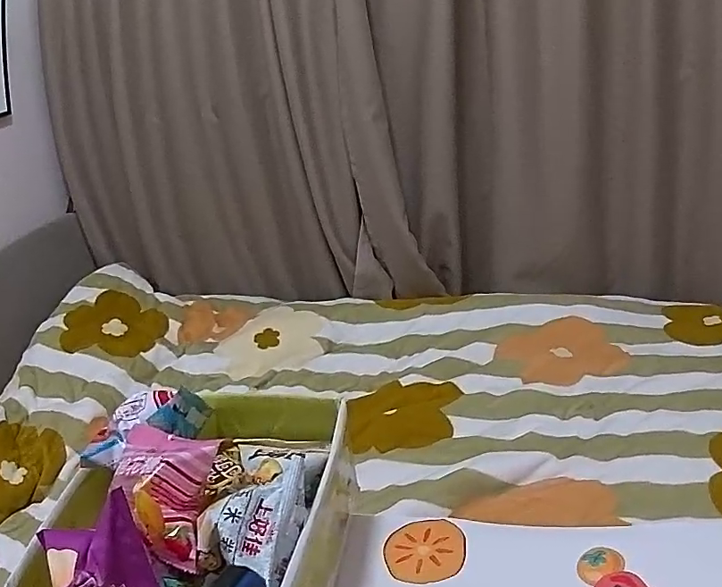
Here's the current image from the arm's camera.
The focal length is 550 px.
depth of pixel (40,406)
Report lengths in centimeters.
109.0
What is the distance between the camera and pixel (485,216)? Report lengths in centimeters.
146.5
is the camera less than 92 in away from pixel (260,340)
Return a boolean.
True
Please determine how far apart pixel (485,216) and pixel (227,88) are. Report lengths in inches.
32.7
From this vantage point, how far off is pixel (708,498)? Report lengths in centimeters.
64.5
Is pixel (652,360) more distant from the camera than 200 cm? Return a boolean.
False
